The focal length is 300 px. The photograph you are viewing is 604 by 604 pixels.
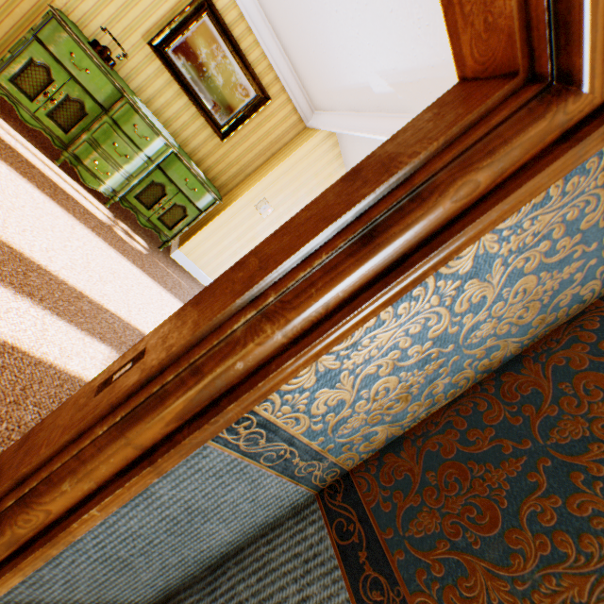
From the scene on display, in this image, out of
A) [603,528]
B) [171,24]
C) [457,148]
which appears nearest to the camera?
[457,148]

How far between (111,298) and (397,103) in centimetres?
322

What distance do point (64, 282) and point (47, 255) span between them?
29 cm

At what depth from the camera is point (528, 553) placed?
83 centimetres

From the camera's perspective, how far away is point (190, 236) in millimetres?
4848

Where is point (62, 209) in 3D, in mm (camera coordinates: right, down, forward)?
(-2463, -957, 3109)

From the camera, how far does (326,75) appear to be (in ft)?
12.0

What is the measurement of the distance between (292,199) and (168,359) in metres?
4.52

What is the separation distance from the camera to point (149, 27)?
387 cm

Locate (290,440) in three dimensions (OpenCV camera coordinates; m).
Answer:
(-0.04, 0.46, 1.00)

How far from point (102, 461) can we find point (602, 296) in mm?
1697

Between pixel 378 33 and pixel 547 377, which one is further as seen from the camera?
pixel 378 33

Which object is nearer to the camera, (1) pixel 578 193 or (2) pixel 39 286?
(1) pixel 578 193

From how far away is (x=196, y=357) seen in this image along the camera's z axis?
2.36ft

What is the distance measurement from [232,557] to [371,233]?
56.9 inches

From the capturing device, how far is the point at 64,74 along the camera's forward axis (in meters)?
3.29

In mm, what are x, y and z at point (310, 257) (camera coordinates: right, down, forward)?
(21, -104, 699)

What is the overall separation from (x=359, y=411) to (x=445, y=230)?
65 cm

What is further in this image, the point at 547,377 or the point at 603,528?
the point at 547,377

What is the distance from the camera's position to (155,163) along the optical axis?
12.8 feet

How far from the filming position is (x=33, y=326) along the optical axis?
1966mm

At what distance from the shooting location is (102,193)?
414 centimetres

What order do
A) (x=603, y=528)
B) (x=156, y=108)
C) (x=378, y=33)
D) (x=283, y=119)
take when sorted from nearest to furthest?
(x=603, y=528) → (x=378, y=33) → (x=156, y=108) → (x=283, y=119)
